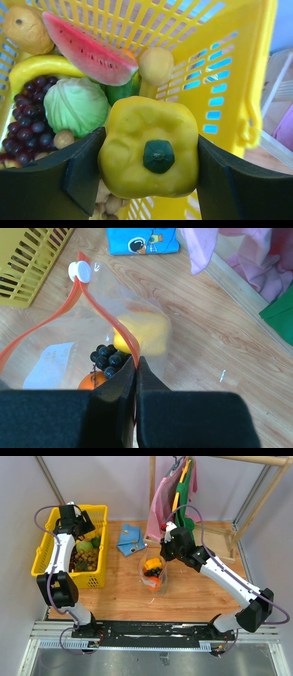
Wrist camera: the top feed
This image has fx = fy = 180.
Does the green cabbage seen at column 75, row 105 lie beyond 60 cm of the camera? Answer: No
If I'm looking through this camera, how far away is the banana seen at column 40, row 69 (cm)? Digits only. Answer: 28.9
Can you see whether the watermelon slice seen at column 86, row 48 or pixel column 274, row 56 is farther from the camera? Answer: pixel column 274, row 56
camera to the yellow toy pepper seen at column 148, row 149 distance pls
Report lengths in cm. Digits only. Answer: 10.7
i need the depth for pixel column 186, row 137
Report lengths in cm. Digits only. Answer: 11.4
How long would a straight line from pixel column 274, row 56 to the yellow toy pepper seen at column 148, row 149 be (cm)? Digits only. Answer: 51.7
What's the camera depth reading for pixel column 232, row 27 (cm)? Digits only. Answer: 19.7
